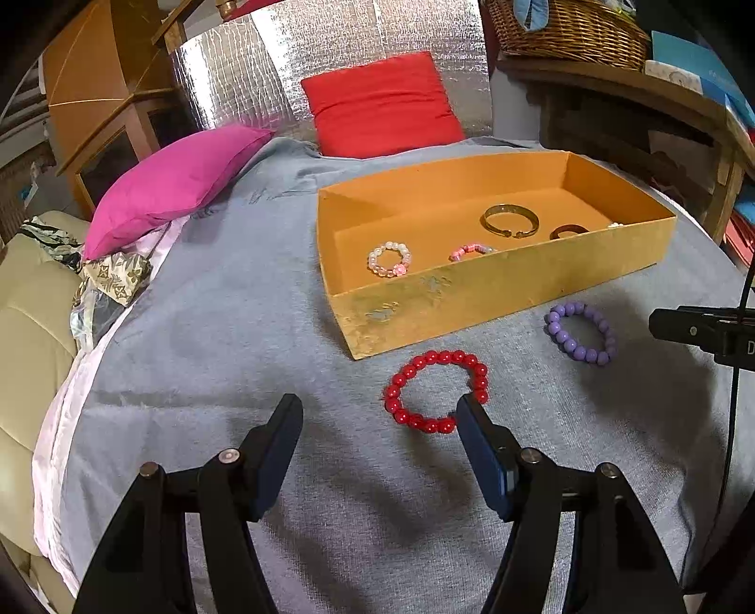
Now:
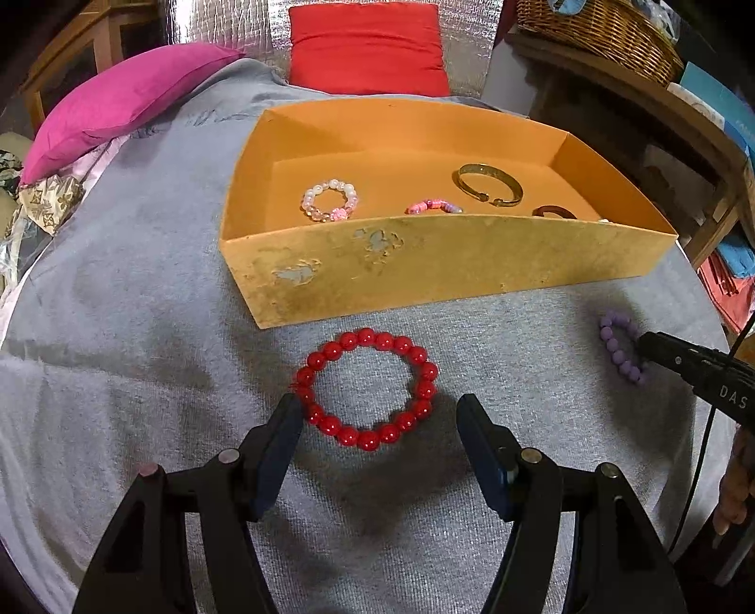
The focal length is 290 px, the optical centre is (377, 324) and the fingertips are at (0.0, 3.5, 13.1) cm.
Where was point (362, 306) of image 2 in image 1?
[430, 333]
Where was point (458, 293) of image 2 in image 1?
[499, 312]
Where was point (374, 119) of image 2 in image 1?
[409, 185]
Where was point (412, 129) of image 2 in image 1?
[439, 187]
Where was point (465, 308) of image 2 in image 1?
[504, 323]
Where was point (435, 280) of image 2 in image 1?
[480, 306]
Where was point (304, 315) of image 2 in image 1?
[389, 345]
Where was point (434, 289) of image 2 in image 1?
[480, 312]
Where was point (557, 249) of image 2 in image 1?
[566, 262]
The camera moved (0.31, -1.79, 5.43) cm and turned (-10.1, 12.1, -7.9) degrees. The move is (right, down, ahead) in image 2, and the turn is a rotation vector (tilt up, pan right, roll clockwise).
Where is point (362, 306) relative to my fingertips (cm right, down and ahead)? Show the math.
Match in image 1: (430, 333)
Lens distortion: small
Corrected for the turn = (430, 333) rotated by (10.1, -12.1, 7.9) degrees = (370, 285)
Shift in y = 285 - 306 = -21 px
Pixels from centre = 285 - 324 = -39 px
Depth = (focal length × move down - pixels from centre × move ahead) / shift = (290 × (-1.79) - (-39) × 5.43) / (-21) = (-519.1 - (-211.77)) / (-21) = -307.33 / (-21) = 14.6 cm
Right of the camera = (x - centre x) × depth / focal length = (362 - 377) × 14.6 / 290 = -0.8 cm
Down from the camera = (y - centre y) × depth / focal length = (306 - 324) × 14.6 / 290 = -0.9 cm
From the fingertips = (right, down, depth) - fingertips = (-0.8, -0.9, 14.6) - (0.0, 3.5, 13.1) = (-0.8, -4.4, 1.5) cm
Between the fingers? no
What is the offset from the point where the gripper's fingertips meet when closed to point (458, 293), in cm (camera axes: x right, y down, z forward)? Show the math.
Match in image 1: (499, 312)
Lens distortion: too large to triangulate
Estimated depth ≈ 15.6 cm
Right of the camera = (x - centre x) × depth / focal length = (458 - 377) × 15.6 / 290 = 4.4 cm
Down from the camera = (y - centre y) × depth / focal length = (293 - 324) × 15.6 / 290 = -1.7 cm
From the fingertips = (right, down, depth) - fingertips = (4.4, -1.7, 15.6) - (0.0, 3.5, 13.1) = (4.4, -5.2, 2.5) cm
Between the fingers? no
